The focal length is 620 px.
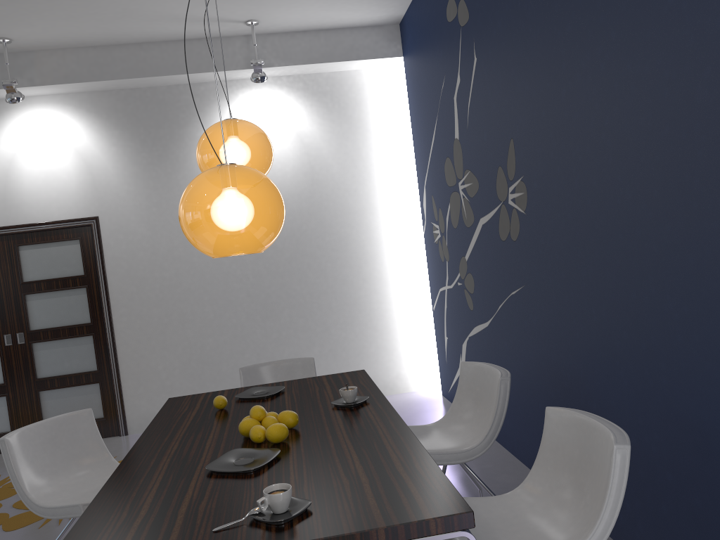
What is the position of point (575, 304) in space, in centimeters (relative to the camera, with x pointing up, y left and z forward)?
(-17, -104, 301)

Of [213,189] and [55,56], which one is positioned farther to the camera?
[55,56]

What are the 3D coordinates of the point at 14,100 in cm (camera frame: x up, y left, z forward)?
(138, 282, 508)

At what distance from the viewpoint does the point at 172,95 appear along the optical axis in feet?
19.1

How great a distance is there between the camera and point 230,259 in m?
5.93

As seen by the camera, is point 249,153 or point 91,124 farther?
point 91,124

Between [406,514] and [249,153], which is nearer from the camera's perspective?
[406,514]

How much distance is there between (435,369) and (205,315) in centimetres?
231

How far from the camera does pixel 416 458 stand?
2.09 metres

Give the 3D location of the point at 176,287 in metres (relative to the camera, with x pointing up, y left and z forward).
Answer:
(-0.16, 1.73, 5.87)

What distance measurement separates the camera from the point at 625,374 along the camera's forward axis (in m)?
2.63

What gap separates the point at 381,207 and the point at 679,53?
414cm

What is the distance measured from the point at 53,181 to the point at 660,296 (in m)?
5.25

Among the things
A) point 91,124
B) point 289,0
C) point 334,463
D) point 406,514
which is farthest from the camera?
point 91,124

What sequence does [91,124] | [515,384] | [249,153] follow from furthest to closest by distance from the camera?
[91,124] > [515,384] > [249,153]

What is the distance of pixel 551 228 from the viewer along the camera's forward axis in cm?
316

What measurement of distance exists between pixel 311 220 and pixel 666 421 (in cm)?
413

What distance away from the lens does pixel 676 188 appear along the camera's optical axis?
216 centimetres

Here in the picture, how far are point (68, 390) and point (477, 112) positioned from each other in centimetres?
444

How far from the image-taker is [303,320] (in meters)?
6.04

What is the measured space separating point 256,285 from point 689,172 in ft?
14.6

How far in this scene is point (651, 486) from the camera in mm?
2542

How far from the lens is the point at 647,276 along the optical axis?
2391mm
